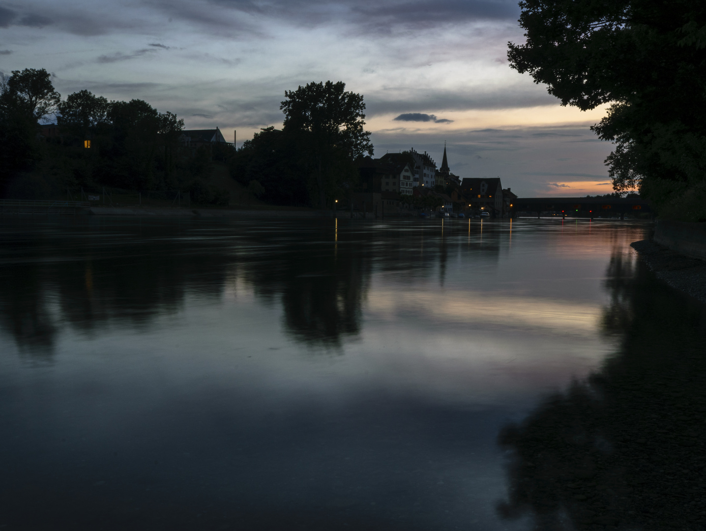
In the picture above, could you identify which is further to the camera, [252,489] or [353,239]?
[353,239]

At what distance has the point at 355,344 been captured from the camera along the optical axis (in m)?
7.59

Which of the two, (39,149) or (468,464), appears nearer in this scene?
(468,464)

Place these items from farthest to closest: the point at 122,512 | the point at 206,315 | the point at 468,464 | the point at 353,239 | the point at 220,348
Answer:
the point at 353,239, the point at 206,315, the point at 220,348, the point at 468,464, the point at 122,512

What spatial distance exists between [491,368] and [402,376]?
92cm

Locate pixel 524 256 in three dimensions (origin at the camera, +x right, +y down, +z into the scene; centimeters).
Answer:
(566, -28, 2222)

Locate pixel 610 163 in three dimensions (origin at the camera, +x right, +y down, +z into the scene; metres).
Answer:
(21.38, -8.43, 55.88)

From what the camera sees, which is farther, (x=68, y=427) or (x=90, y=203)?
(x=90, y=203)

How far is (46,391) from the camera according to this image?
18.2 feet

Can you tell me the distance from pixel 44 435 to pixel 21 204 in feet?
214

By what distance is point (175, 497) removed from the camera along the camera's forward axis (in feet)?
11.6

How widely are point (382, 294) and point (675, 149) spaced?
59.1 feet

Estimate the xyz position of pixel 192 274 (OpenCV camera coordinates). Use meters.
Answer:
(-3.62, 0.19, 15.20)

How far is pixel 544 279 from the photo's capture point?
1485 cm

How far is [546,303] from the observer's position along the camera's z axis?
11078mm

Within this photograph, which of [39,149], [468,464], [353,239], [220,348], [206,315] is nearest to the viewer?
[468,464]

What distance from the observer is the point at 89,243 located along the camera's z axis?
26641 millimetres

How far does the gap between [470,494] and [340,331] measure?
4.90 meters

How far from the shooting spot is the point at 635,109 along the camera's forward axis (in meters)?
16.7

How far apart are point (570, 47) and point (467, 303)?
542 inches

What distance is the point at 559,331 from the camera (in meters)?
8.53

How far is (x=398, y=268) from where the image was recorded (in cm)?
1736

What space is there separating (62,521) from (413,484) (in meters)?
1.80
